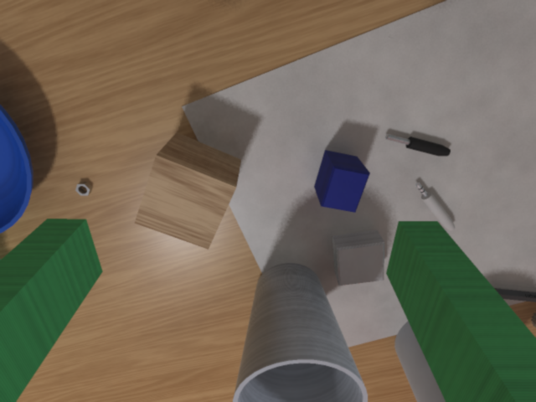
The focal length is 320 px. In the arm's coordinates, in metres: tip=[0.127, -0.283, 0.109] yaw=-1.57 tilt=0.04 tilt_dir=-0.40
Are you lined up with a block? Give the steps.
Block: at (188, 190)
Where the gripper would land: (253, 136)
Gap right in the image ≈ -0.039 m
Gap up in the image ≈ -0.021 m
Image right, in the arm's axes = (cos(yaw), sin(yaw)) = (cos(-1.57), sin(-1.57)) = (0.001, -1.000)
Image up, in the arm's axes = (-sin(yaw), cos(yaw)) = (1.000, 0.001)
Move = gap right × image right + gap up × image up = -0.039 × (0.001, -1.000) + (-0.021) × (1.000, 0.001) = (-0.021, 0.039) m
Goal = tip + move = (0.127, -0.283) + (-0.021, 0.039) = (0.106, -0.244) m
Length of the move = √((-0.021)² + 0.039²) = 0.044 m
Lined up (within 0.02 m)? 0.044 ≥ 0.02, so no
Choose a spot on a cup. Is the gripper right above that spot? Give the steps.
Cup: at (296, 337)
Where the gripper would land: (253, 136)
Gap right in the image ≈ 0.027 m
Gap up in the image ≈ -0.105 m
Image right, in the arm's axes = (cos(yaw), sin(yaw)) = (cos(-1.57), sin(-1.57)) = (0.001, -1.000)
Image up, in the arm's axes = (-sin(yaw), cos(yaw)) = (1.000, 0.001)
Move = gap right × image right + gap up × image up = 0.027 × (0.001, -1.000) + (-0.105) × (1.000, 0.001) = (-0.105, -0.027) m
Goal = tip + move = (0.127, -0.283) + (-0.105, -0.027) = (0.022, -0.310) m
Length of the move = √((-0.105)² + (-0.027)²) = 0.108 m
Lined up (within 0.02 m)? 0.108 ≥ 0.02, so no
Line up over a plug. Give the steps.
Plug: at (421, 145)
Where the gripper would land: (253, 136)
Gap right in the image ≈ 0.121 m
Gap up in the image ≈ -0.004 m
Image right, in the arm's axes = (cos(yaw), sin(yaw)) = (cos(-1.57), sin(-1.57)) = (0.001, -1.000)
Image up, in the arm's axes = (-sin(yaw), cos(yaw)) = (1.000, 0.001)
Move = gap right × image right + gap up × image up = 0.121 × (0.001, -1.000) + (-0.004) × (1.000, 0.001) = (-0.004, -0.121) m
Goal = tip + move = (0.127, -0.283) + (-0.004, -0.121) = (0.123, -0.404) m
Length of the move = √((-0.004)² + (-0.121)²) = 0.121 m
Already lined up (within 0.02 m)? 0.121 ≥ 0.02, so no
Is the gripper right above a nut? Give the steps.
Nut: at (81, 191)
Where the gripper would land: (253, 136)
Gap right in the image ≈ -0.135 m
Gap up in the image ≈ -0.044 m
Image right, in the arm's axes = (cos(yaw), sin(yaw)) = (cos(-1.57), sin(-1.57)) = (0.001, -1.000)
Image up, in the arm's axes = (-sin(yaw), cos(yaw)) = (1.000, 0.001)
Move = gap right × image right + gap up × image up = -0.135 × (0.001, -1.000) + (-0.044) × (1.000, 0.001) = (-0.044, 0.135) m
Goal = tip + move = (0.127, -0.283) + (-0.044, 0.135) = (0.083, -0.148) m
Length of the move = √((-0.044)² + 0.135²) = 0.142 m
Lined up (within 0.02 m)? 0.142 ≥ 0.02, so no
